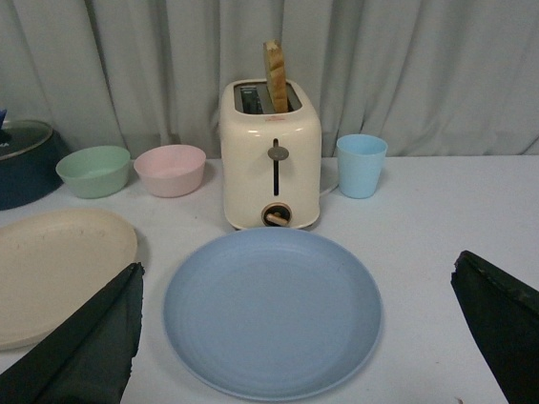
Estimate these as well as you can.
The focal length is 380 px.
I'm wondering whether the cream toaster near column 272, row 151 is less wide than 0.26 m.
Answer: Yes
